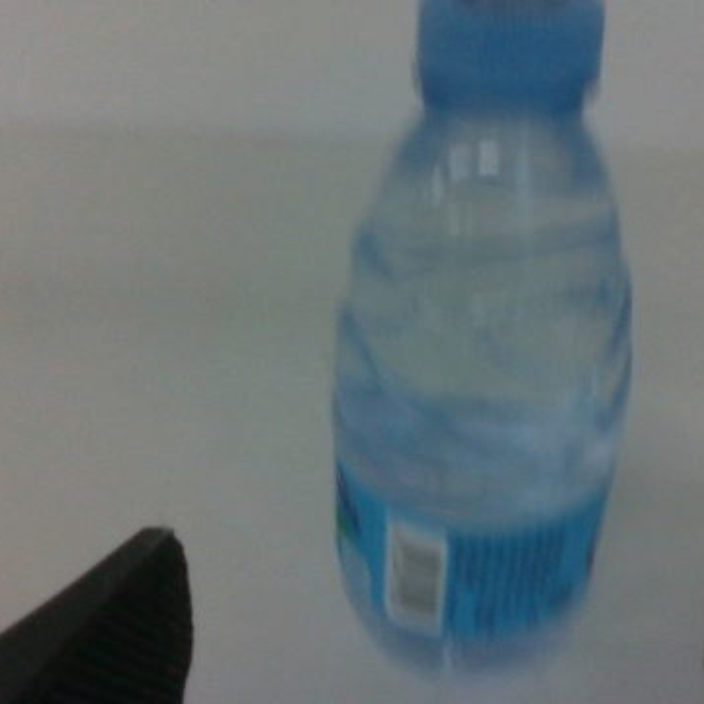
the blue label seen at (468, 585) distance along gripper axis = 65 mm
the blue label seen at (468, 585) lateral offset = 8 mm to the right
